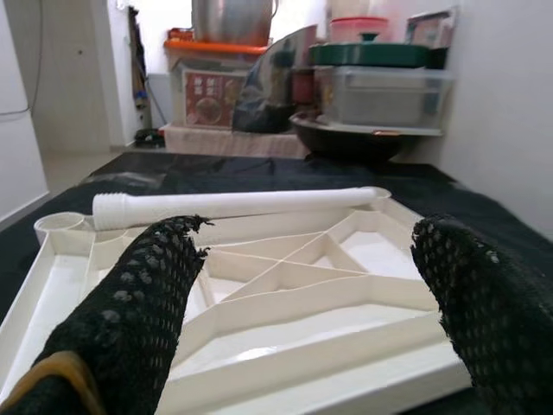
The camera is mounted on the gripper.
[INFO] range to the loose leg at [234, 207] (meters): 0.457
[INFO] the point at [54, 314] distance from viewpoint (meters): 0.305
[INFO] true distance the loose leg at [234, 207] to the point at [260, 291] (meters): 0.153
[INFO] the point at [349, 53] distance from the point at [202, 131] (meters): 0.564
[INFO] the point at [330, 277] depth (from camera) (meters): 0.346
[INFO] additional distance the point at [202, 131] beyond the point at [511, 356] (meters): 1.111
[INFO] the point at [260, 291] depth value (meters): 0.332
